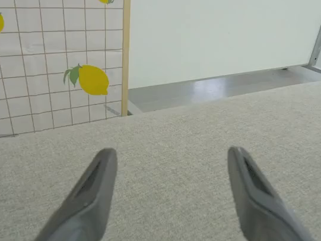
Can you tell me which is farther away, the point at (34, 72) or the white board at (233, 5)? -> The white board at (233, 5).
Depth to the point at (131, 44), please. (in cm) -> Roughly 98cm.
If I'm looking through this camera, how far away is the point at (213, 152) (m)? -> Roughly 0.24m.
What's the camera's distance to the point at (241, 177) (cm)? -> Roughly 10cm.
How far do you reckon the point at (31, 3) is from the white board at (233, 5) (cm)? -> Roughly 77cm.
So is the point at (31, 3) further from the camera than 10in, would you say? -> Yes.
